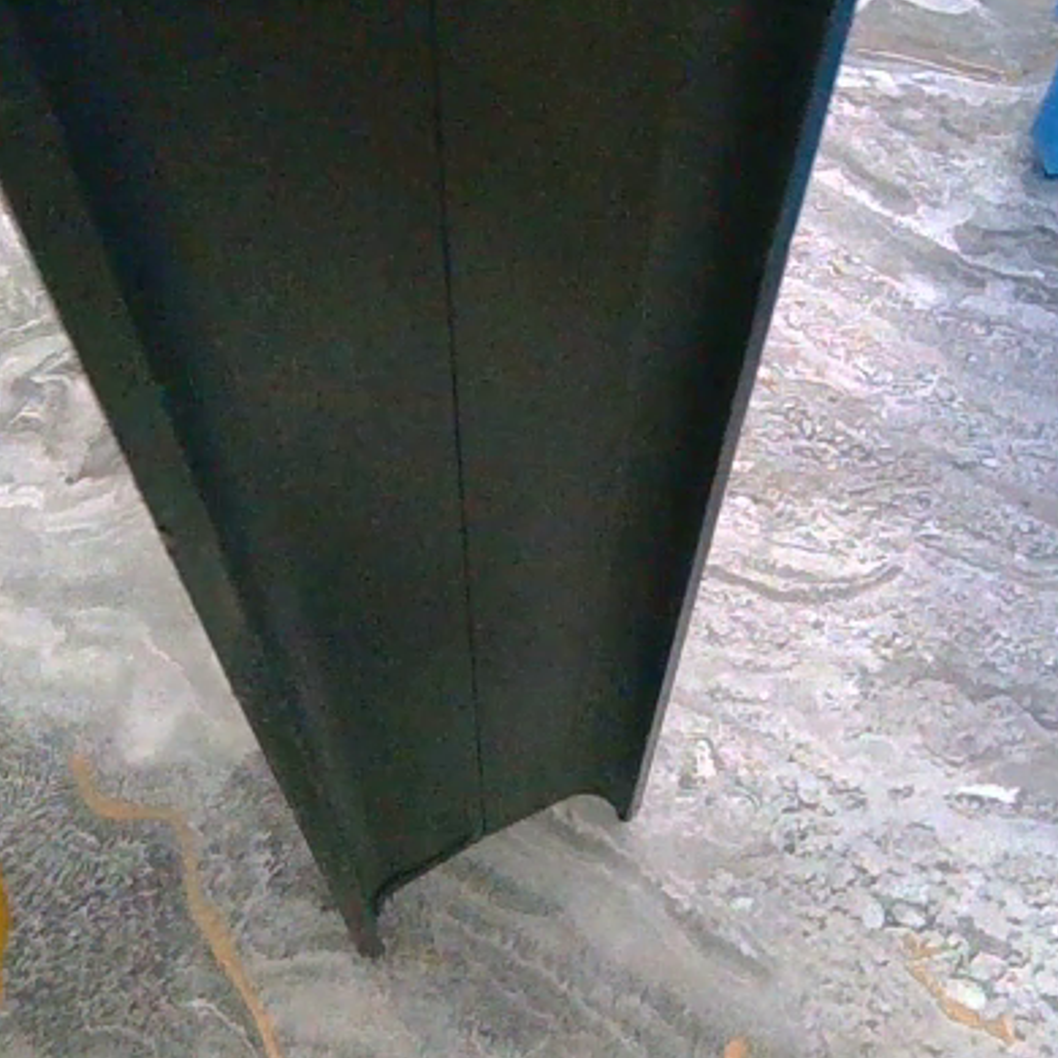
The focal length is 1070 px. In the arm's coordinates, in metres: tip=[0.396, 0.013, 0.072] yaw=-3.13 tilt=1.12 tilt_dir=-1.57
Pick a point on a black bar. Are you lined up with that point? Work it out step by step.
Black bar: pixel (421, 250)
Spot straight below the gripper: (525, 1036)
Offset right in the image ≈ -0.007 m
Offset up in the image ≈ 0.018 m
Image right, in the arm's axes = (cos(yaw), sin(yaw)) = (cos(-3.13), sin(-3.13)) = (-1.000, -0.012)
Image up, in the arm's axes = (-sin(yaw), cos(yaw)) = (0.012, -1.000)
Move = offset right × image right + offset up × image up = -0.007 × (-1.000, -0.012) + 0.018 × (0.012, -1.000) = (0.007, -0.018) m
Target = tip + move = (0.396, 0.013) + (0.007, -0.018) = (0.403, -0.005) m
Distance to move = √(0.007² + (-0.018)²) = 0.019 m
Lined up (within 0.02 m)? 0.019 < 0.02, so yes
